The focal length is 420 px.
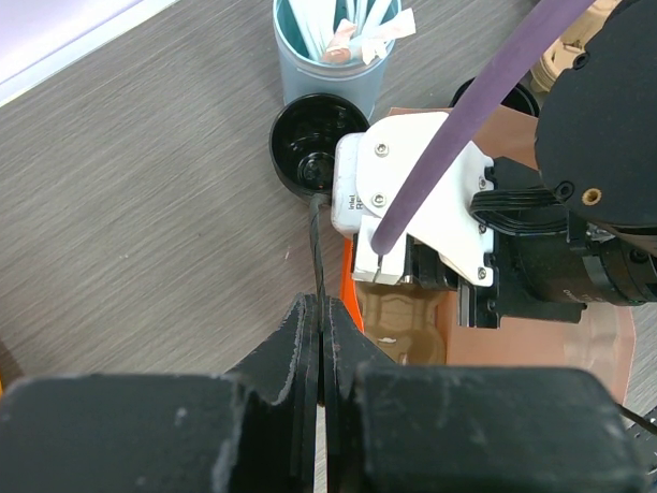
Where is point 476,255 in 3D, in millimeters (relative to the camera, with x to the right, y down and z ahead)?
(62, 4, 177)

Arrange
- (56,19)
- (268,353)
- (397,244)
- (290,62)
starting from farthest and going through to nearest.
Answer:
(56,19), (290,62), (397,244), (268,353)

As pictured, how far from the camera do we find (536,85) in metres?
0.495

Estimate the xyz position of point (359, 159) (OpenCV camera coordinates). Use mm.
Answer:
(12, -33, 162)

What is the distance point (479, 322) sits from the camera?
0.595ft

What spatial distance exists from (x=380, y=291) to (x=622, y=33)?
1.123 feet

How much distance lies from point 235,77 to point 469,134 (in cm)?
46.1

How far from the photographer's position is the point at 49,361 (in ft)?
1.463

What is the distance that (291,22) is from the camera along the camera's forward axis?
37.2cm

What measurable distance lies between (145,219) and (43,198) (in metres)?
0.118

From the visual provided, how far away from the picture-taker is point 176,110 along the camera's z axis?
48.7 cm

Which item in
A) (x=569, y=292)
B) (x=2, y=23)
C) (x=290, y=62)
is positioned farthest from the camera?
(x=2, y=23)

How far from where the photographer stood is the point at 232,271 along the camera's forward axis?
0.466m

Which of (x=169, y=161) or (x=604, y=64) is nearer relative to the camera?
(x=604, y=64)

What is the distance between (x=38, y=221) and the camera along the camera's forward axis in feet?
1.524

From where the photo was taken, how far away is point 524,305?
0.628ft

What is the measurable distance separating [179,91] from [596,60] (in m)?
0.474

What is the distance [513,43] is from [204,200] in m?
0.434

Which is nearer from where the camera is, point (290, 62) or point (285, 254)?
point (290, 62)

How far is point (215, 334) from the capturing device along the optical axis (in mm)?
456

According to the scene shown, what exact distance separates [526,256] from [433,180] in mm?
102

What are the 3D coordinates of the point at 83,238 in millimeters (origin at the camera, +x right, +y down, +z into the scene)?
(-272, -8, 464)

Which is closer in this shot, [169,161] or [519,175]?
[519,175]
